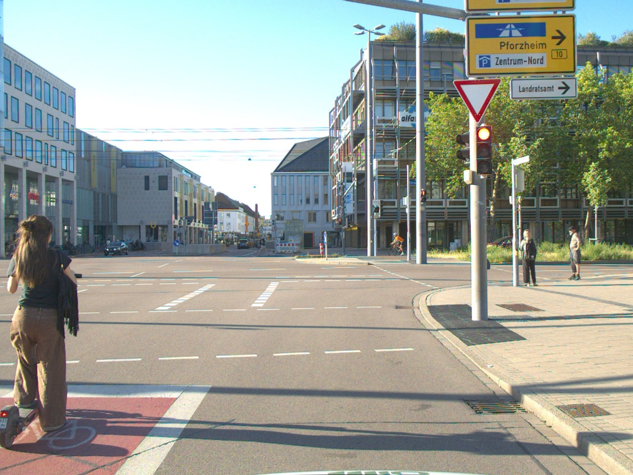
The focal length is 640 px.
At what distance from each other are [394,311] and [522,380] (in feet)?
20.2

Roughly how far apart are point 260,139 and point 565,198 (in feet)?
143

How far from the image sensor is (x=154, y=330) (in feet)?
33.2

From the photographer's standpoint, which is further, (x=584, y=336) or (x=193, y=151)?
(x=193, y=151)

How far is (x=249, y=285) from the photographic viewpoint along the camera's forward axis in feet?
62.5

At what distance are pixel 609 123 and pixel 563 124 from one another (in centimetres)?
889

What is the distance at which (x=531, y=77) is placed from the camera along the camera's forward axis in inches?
435

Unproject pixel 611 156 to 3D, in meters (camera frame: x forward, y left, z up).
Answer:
(52.97, -24.91, 6.53)

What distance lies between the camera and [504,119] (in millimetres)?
59591

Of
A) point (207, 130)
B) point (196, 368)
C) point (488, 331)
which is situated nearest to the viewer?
point (196, 368)

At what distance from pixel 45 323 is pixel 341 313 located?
308 inches

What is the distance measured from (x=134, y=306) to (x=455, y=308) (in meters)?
6.61

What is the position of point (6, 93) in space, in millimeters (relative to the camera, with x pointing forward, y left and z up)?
(68069, 32278, 14315)

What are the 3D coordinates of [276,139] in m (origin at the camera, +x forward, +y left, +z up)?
(37.17, 2.29, 5.42)

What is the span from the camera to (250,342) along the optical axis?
898cm

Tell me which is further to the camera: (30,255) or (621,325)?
(621,325)

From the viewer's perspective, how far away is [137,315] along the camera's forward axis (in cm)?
1194

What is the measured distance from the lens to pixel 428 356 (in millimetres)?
7991

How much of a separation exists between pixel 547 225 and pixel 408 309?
6339cm

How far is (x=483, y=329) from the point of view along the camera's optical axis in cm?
998

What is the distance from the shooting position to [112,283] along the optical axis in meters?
19.8

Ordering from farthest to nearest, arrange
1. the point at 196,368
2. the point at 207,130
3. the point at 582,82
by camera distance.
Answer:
1. the point at 207,130
2. the point at 582,82
3. the point at 196,368

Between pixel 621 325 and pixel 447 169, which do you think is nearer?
pixel 621 325
